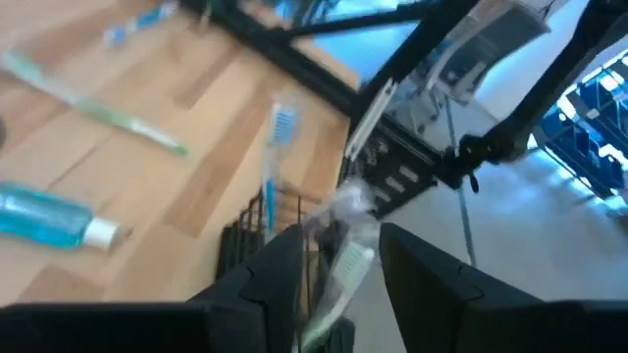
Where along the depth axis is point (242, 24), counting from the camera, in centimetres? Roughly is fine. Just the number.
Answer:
55
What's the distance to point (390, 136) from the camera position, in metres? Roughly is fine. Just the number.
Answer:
0.63
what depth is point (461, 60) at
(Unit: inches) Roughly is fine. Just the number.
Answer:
83
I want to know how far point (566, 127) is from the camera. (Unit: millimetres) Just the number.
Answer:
3911
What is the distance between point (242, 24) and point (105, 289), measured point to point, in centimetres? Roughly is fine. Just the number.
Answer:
46
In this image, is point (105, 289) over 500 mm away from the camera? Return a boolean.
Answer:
False
